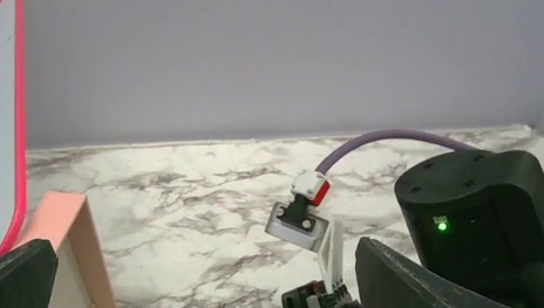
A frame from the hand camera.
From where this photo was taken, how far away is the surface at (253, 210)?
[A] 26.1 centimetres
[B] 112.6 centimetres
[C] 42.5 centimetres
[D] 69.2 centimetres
D
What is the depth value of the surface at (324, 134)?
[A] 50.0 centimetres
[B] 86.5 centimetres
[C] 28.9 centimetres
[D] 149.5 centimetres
B
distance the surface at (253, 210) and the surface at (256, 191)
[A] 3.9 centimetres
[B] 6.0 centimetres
A
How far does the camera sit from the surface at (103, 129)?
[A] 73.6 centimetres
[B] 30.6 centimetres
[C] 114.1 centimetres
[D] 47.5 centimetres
A
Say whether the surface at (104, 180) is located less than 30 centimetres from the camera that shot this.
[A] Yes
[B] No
B
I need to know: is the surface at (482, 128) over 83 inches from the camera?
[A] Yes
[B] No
B
